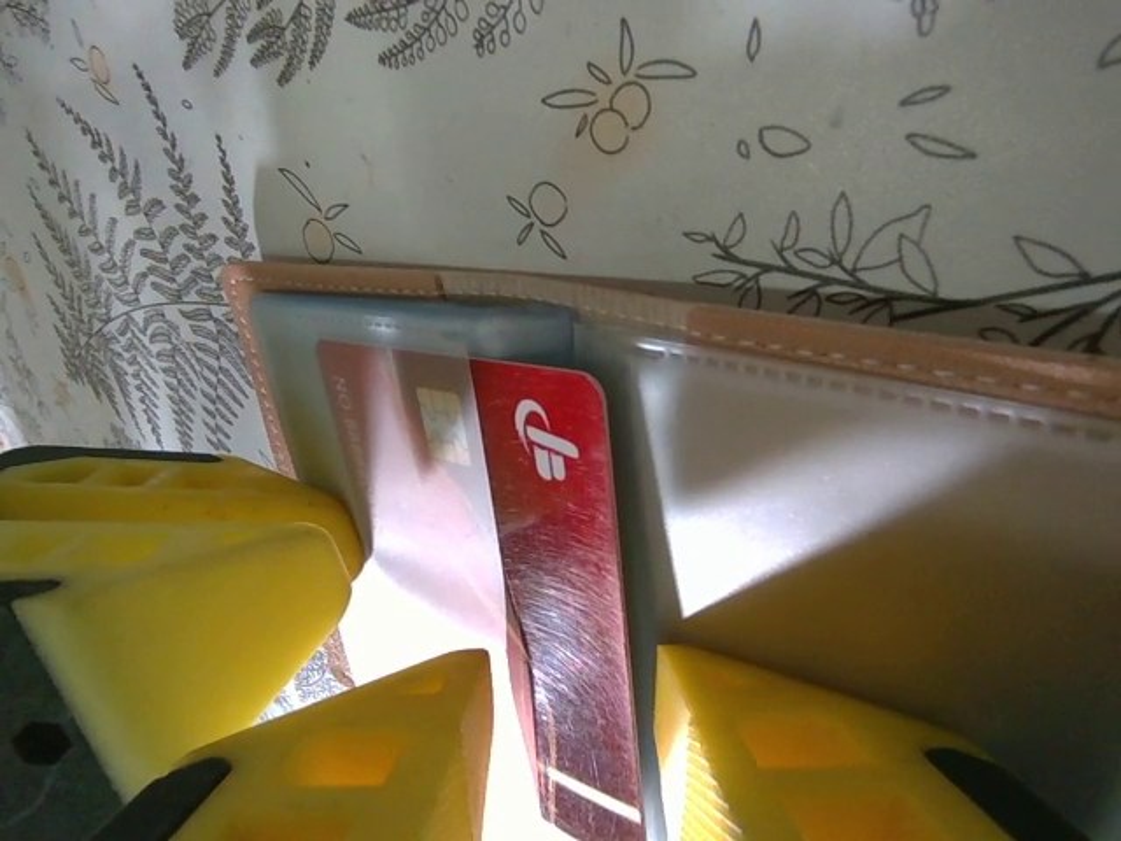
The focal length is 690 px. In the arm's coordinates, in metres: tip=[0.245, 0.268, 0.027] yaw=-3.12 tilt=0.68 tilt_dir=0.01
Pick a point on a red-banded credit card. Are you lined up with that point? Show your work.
Red-banded credit card: pixel (561, 526)
Going straight down, the gripper lands at: (595, 659)
Gap right in the image ≈ -0.006 m
Gap up in the image ≈ 0.020 m
Image right, in the arm's axes = (cos(yaw), sin(yaw)) = (cos(-3.12), sin(-3.12)) = (-1.000, -0.022)
Image up, in the arm's axes = (-sin(yaw), cos(yaw)) = (0.022, -1.000)
Move = gap right * image right + gap up * image up = -0.006 * (-1.000, -0.022) + 0.020 * (0.022, -1.000) = (0.006, -0.020) m
New position = tip + move = (0.245, 0.268) + (0.006, -0.020) = (0.251, 0.248) m
Length of the move = sqrt(0.006^2 + (-0.020)^2) = 0.021 m
Lined up (within 0.02 m)? 0.021 >= 0.02, so no
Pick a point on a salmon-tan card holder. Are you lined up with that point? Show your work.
Salmon-tan card holder: pixel (876, 342)
Going straight down, the gripper lands at: (595, 659)
Gap right in the image ≈ 0.027 m
Gap up in the image ≈ 0.049 m
Image right, in the arm's axes = (cos(yaw), sin(yaw)) = (cos(-3.12), sin(-3.12)) = (-1.000, -0.022)
Image up, in the arm's axes = (-sin(yaw), cos(yaw)) = (0.022, -1.000)
Move = gap right * image right + gap up * image up = 0.027 * (-1.000, -0.022) + 0.049 * (0.022, -1.000) = (-0.026, -0.050) m
New position = tip + move = (0.245, 0.268) + (-0.026, -0.050) = (0.219, 0.218) m
Length of the move = sqrt((-0.026)^2 + (-0.050)^2) = 0.056 m
Lined up (within 0.02 m)? 0.056 >= 0.02, so no
